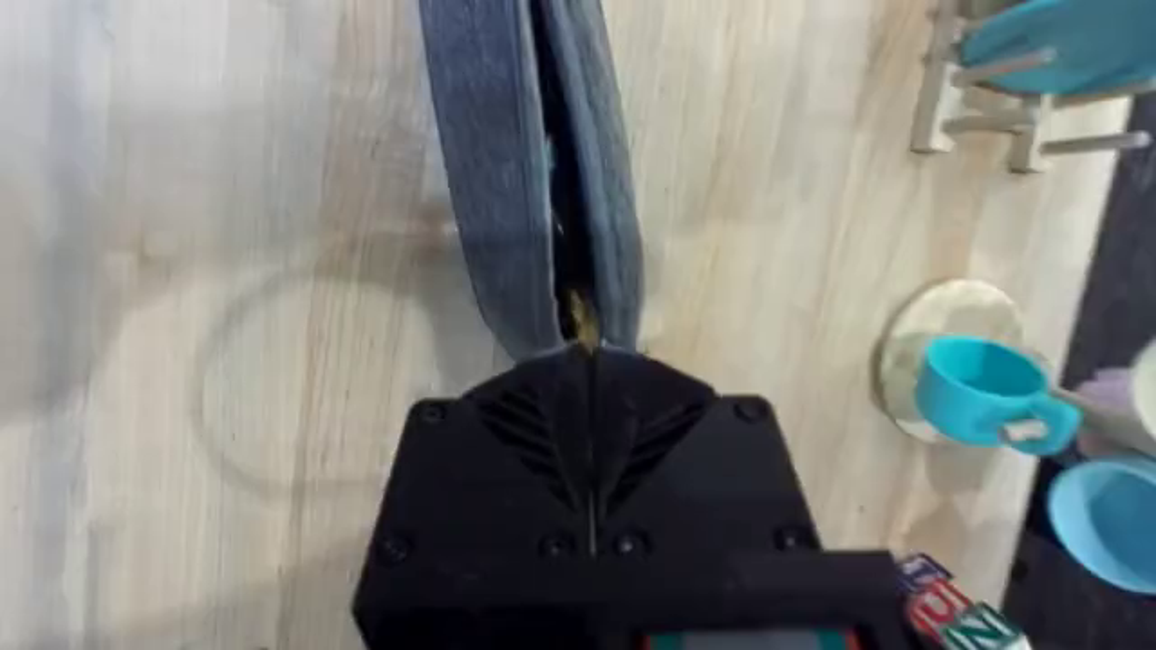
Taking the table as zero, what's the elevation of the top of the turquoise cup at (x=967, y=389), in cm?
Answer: 10.5 centimetres.
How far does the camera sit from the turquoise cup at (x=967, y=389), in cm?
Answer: 31.4 centimetres.
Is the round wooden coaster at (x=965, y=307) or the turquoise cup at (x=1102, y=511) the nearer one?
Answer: The turquoise cup.
